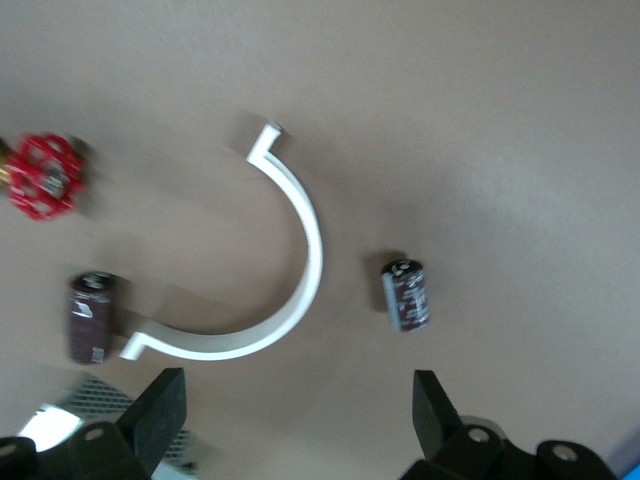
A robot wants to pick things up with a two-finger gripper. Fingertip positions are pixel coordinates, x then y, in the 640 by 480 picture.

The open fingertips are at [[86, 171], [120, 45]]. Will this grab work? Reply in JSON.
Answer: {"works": false, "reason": "misses"}

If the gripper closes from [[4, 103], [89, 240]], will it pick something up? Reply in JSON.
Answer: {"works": true}

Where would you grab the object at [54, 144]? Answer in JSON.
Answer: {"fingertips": [[35, 105], [72, 235]]}

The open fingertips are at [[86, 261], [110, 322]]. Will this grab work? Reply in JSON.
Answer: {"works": false, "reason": "finger_hits_object"}

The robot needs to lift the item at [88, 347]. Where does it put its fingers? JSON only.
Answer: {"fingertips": [[60, 295], [137, 301]]}

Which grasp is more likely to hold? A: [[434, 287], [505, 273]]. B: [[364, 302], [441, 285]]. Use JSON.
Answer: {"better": "B", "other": "misses"}

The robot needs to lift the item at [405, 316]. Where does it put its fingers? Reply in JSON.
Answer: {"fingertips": [[370, 297], [434, 283]]}

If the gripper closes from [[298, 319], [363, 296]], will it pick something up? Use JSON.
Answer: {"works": false, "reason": "finger_hits_object"}

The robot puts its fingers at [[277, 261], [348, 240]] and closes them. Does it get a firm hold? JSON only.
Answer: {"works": true}

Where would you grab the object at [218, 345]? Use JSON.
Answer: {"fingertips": [[278, 290], [312, 310]]}

